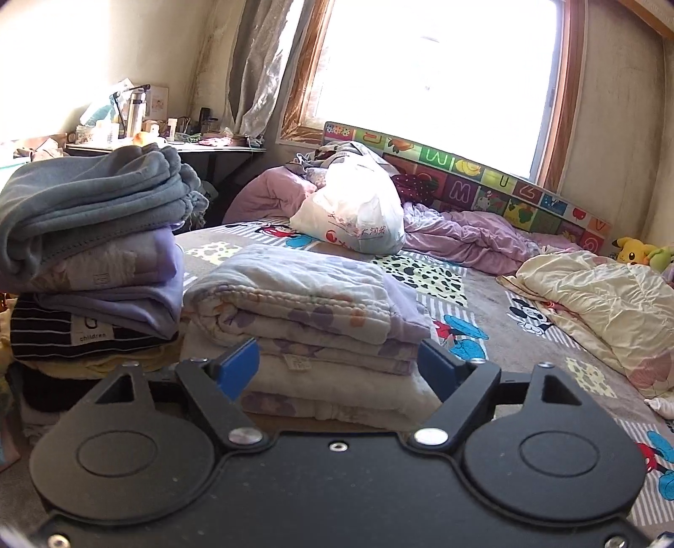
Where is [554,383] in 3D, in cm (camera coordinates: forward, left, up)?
(7.6, -6.8, -3.5)

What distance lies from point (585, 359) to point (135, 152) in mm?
888

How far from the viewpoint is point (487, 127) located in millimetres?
1425

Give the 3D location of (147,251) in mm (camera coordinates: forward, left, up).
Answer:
(269, 189, 20)

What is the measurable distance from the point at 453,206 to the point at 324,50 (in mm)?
1130

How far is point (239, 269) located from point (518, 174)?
5.274ft

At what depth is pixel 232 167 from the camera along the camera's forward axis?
5.706 ft

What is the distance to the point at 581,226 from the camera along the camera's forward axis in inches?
45.85

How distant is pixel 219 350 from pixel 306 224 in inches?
29.51

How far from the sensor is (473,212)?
1166mm

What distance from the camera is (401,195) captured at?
4.039 feet

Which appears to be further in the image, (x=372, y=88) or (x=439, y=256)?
(x=372, y=88)

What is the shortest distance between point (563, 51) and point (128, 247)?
2007 mm

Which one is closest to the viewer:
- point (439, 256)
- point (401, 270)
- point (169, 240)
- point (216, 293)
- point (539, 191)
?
point (216, 293)

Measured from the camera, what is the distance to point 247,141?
155.2 centimetres

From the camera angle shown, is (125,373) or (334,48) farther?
(334,48)

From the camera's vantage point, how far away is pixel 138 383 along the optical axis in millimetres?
74

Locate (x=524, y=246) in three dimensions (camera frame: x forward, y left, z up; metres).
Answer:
(1.013, -0.686, 0.092)

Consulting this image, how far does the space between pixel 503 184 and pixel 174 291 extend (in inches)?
53.80

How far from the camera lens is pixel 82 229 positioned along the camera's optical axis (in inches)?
8.40

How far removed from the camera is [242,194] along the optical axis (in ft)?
4.379

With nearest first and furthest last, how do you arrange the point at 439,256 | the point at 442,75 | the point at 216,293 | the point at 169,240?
the point at 216,293
the point at 169,240
the point at 439,256
the point at 442,75

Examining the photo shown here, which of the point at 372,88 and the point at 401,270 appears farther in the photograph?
the point at 372,88
